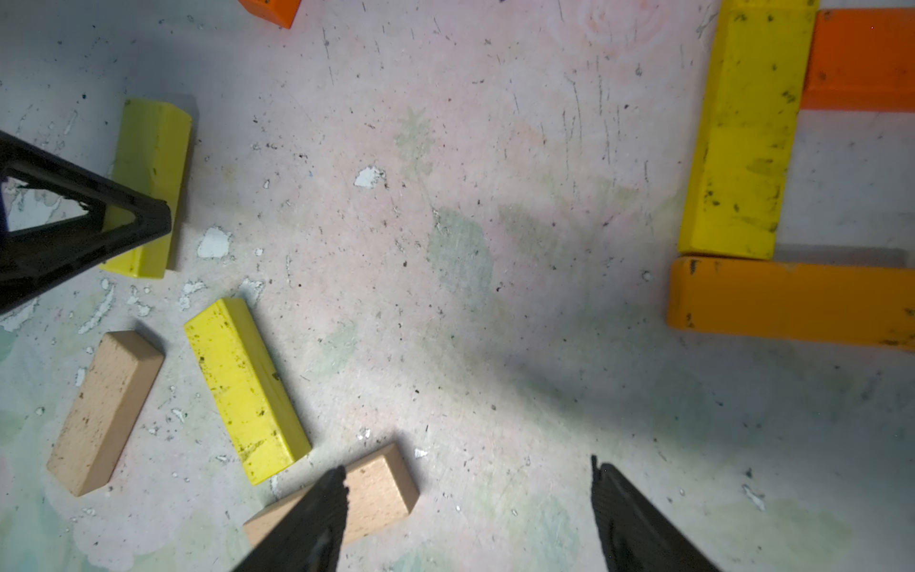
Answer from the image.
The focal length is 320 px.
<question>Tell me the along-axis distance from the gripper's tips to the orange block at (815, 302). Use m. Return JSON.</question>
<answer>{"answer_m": 0.046}</answer>
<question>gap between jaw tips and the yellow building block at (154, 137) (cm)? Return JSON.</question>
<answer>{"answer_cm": 21.8}</answer>
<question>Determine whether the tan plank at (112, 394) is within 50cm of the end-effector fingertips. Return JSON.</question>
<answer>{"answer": true}</answer>
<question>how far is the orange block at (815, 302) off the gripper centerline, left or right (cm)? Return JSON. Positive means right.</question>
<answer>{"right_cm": 13.3}</answer>
